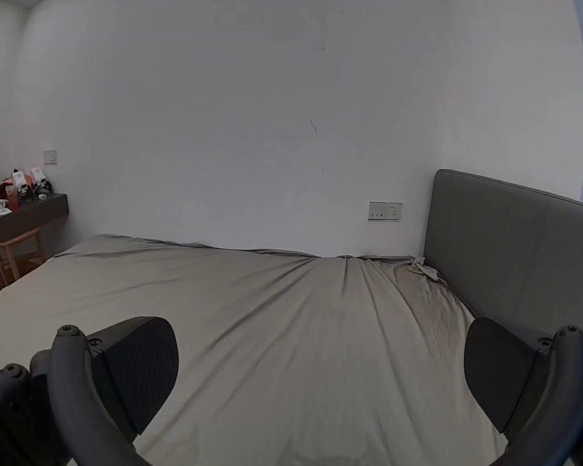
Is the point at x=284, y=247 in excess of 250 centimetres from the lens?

No.

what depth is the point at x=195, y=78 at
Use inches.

Roughly 42.6 inches.

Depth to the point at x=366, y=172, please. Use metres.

Roughly 1.205 metres.

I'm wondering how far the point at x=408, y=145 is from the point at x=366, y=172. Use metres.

Around 0.258 metres, point to point.

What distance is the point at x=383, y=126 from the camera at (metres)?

It's about 1.122 metres away.

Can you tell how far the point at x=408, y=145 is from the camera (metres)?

Close to 1.144 metres.

